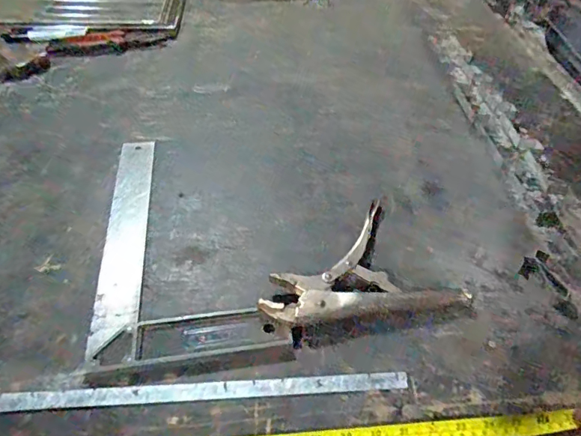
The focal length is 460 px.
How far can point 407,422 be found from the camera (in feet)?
1.309

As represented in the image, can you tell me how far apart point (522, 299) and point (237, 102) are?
1.607 ft

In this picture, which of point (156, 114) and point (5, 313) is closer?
point (5, 313)

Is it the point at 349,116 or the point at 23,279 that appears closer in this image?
the point at 23,279

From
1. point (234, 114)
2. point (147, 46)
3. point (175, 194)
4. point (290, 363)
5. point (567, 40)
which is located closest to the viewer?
point (290, 363)

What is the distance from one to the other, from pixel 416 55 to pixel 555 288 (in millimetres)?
543

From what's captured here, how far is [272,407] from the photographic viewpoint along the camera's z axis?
1.350 ft

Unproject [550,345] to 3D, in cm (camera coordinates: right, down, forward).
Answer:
(26.2, 12.9, 44.9)

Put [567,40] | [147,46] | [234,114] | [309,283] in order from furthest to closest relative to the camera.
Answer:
[567,40] → [147,46] → [234,114] → [309,283]

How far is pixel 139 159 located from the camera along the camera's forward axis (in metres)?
0.644

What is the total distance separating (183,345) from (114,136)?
0.373 metres

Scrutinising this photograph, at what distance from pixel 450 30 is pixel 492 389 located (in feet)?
2.670

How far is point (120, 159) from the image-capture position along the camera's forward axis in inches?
25.34

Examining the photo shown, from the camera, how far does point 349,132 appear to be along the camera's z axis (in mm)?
701

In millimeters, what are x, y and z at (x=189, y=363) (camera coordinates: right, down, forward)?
(-92, 133, 432)

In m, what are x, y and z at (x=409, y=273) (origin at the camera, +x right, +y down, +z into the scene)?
(0.135, 0.063, 0.517)

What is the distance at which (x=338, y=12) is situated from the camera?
0.998 m

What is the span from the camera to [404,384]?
42.2 centimetres

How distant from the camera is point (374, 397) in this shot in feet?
1.361

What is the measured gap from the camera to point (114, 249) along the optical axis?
52.9cm

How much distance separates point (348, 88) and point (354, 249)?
0.370 meters

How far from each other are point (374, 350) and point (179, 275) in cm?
22.2

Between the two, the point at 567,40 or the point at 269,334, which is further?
the point at 567,40
